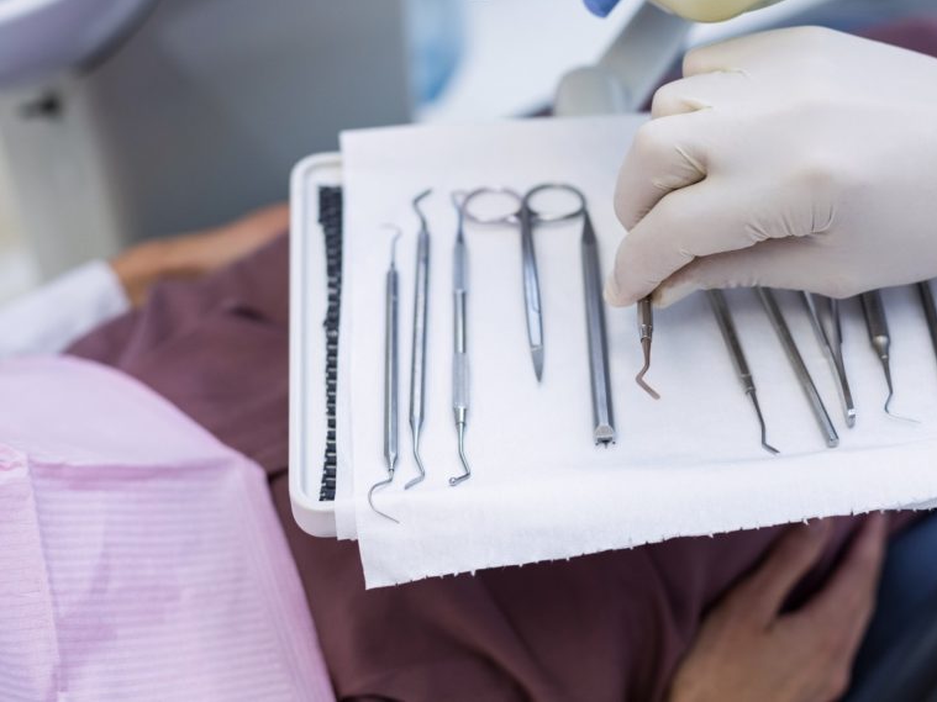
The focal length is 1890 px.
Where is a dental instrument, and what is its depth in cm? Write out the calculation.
Location: (389, 380)
Edges: (387, 520), (395, 226)
Size in the image = √((395 − 387)² + (520 − 226)²) = 294 px
Real size ≈ 13.9 cm
Distance = focal length × real size / size in the image = 1890 × 13.9 / 294 = 89.4 cm
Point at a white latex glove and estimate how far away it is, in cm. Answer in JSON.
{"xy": [849, 169], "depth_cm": 88.0}
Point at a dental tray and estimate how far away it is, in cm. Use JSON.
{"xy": [637, 418], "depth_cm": 89.4}
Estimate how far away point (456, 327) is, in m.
0.927
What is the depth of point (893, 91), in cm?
90.7
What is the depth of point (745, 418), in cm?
89.5
